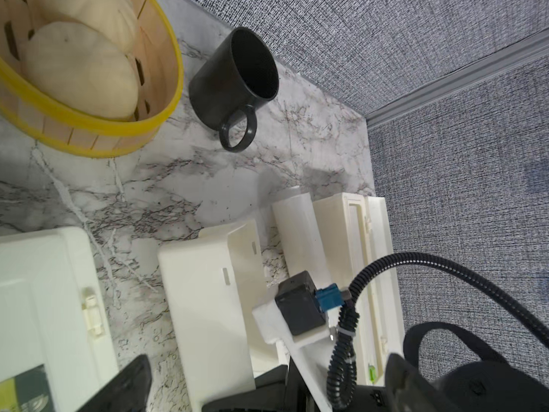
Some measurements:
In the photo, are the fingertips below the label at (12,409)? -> No.
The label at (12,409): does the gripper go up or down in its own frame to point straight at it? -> Down.
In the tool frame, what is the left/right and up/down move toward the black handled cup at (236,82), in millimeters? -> 29 mm to the left, 95 mm up.
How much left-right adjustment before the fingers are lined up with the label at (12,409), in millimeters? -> 135 mm to the left.
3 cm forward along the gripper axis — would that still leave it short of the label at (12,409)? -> No.
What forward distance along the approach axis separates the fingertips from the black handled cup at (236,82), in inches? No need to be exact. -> ~10 in.
